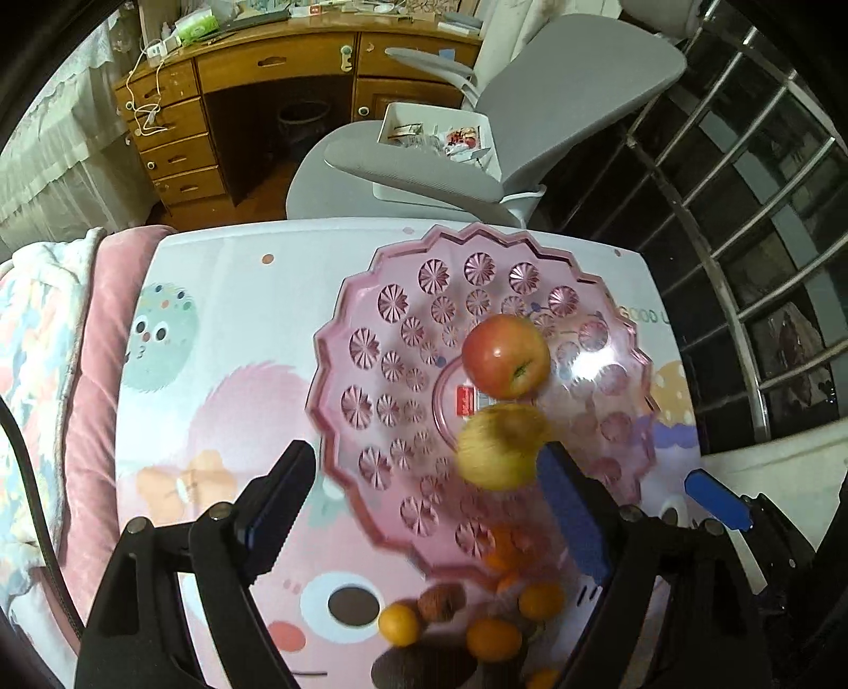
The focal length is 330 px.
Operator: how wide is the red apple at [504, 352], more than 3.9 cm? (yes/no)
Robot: Yes
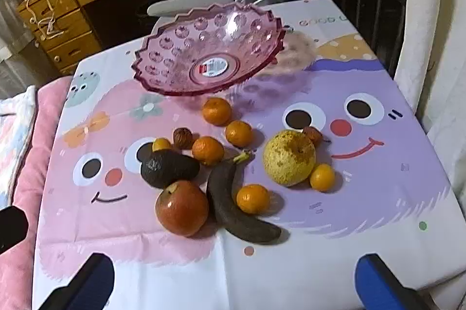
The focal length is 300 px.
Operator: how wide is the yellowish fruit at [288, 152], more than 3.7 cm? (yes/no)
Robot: Yes
